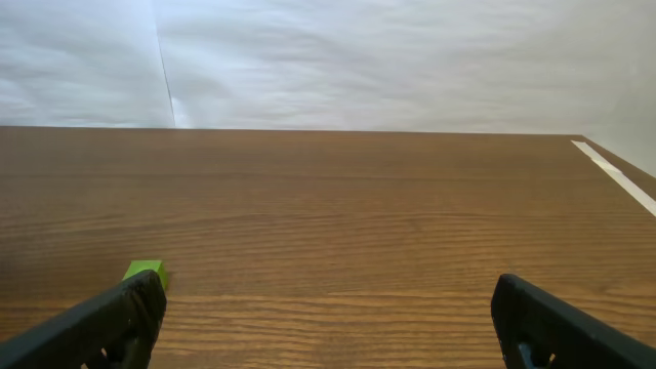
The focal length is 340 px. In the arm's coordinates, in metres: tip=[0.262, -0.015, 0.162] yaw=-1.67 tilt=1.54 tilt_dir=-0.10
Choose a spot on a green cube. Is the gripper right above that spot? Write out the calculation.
Green cube: at (151, 262)
Going straight down, the gripper lands: below the image
Offset right in the image ≈ -0.158 m
Offset up in the image ≈ 0.155 m
Image right, in the arm's axes = (cos(yaw), sin(yaw)) = (cos(-1.67), sin(-1.67)) = (-0.099, -0.995)
Image up, in the arm's axes = (-sin(yaw), cos(yaw)) = (0.995, -0.099)
Move = offset right × image right + offset up × image up = -0.158 × (-0.099, -0.995) + 0.155 × (0.995, -0.099) = (0.170, 0.142) m
Target = tip + move = (0.262, -0.015) + (0.170, 0.142) = (0.432, 0.127) m
Distance to move = √(0.170² + 0.142²) = 0.222 m
Lined up (within 0.02 m)? 0.222 ≥ 0.02, so no
